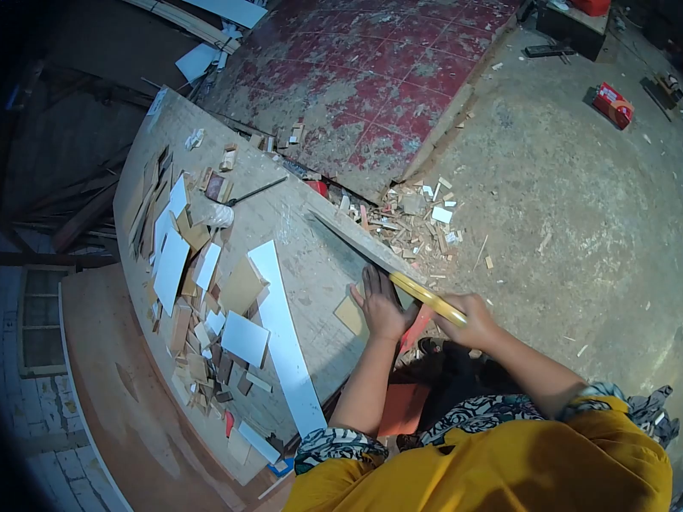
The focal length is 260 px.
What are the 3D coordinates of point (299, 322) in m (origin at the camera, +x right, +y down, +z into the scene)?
(-0.104, 0.158, 0.615)

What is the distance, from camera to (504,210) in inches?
40.00

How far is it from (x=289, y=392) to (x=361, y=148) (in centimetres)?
111.2

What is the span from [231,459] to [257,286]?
764 millimetres

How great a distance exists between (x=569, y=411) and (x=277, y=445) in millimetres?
745

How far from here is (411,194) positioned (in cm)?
119.9

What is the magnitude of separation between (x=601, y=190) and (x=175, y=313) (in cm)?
187.2

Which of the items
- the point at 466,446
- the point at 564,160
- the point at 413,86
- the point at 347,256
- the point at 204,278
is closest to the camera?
the point at 466,446

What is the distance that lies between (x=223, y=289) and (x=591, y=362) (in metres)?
1.60

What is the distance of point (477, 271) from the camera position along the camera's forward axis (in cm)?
107.5

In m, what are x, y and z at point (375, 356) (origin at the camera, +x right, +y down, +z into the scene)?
(0.056, 0.176, 0.433)

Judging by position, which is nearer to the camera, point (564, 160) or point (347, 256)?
point (347, 256)

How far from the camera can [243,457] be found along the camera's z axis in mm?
708

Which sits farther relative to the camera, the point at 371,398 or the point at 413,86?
the point at 413,86

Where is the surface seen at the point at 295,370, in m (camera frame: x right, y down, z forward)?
(-0.121, 0.282, 0.606)

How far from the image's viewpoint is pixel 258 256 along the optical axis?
2.238 ft

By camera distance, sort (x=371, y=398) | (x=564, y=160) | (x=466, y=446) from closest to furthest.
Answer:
(x=466, y=446), (x=371, y=398), (x=564, y=160)

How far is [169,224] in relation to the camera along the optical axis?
0.87m

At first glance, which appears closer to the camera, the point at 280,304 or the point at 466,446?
the point at 466,446

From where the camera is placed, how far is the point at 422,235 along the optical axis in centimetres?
117.8

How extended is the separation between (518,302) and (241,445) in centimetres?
127.8

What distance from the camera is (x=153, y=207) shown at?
3.307ft

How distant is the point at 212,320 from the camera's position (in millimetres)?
753
